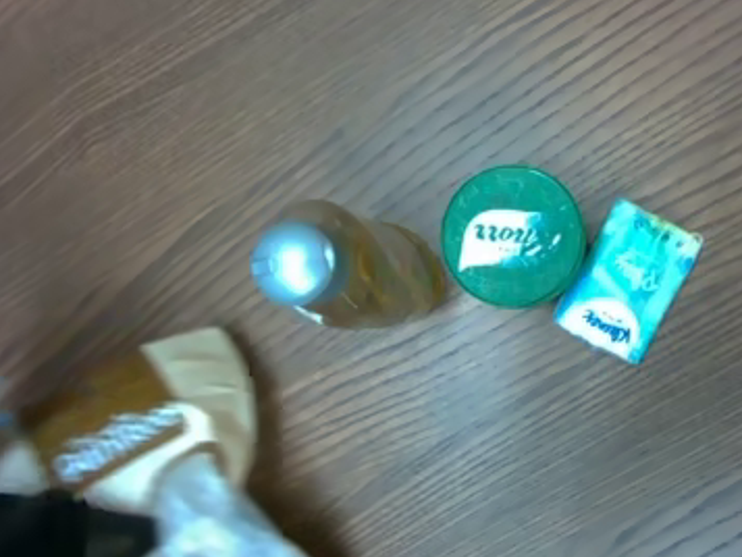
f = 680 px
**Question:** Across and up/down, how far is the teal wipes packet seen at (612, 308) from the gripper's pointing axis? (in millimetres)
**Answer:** You'd move 86 mm to the right and 87 mm down.

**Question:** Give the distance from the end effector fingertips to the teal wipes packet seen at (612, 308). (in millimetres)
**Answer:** Roughly 272 mm.

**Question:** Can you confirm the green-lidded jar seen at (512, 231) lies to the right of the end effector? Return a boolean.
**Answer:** True

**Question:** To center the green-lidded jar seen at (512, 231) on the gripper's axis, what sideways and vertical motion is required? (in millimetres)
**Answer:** To line the gripper up with the green-lidded jar seen at (512, 231) in its own frame, it should move 29 mm to the right and 33 mm down.

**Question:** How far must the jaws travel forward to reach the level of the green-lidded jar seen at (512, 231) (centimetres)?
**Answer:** Still 21 cm.

